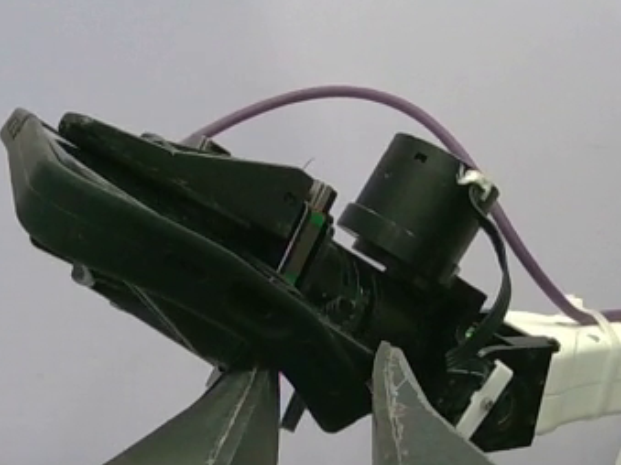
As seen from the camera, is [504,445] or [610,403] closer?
[504,445]

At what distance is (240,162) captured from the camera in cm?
21.6

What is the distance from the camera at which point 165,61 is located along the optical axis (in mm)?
789

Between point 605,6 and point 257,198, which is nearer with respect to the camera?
point 257,198

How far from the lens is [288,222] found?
0.232m

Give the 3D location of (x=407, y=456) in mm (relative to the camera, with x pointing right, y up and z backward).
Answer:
(12, -27, -85)

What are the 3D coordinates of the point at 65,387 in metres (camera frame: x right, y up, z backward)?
(-0.282, -0.178, -0.832)

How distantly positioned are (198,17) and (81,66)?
137 millimetres

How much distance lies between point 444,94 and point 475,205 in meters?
0.471

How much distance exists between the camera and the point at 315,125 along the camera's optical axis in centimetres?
78.8

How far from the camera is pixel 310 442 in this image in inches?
3.63

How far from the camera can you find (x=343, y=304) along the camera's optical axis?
0.950 ft

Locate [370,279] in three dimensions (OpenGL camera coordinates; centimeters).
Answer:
(2.6, -2.0, -31.2)

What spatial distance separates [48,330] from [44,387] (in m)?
0.068

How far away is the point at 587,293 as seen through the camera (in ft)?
2.612

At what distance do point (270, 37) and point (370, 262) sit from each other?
0.513 m

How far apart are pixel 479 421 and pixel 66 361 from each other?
2.020ft

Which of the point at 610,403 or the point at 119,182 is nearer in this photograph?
the point at 119,182

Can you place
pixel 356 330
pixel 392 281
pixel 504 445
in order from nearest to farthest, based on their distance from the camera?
pixel 356 330 < pixel 392 281 < pixel 504 445

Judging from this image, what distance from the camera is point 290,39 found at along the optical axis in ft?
2.561

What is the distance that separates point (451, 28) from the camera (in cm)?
77.2

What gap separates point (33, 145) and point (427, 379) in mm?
219

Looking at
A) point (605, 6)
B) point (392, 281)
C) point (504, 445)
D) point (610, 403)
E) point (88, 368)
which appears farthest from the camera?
point (88, 368)
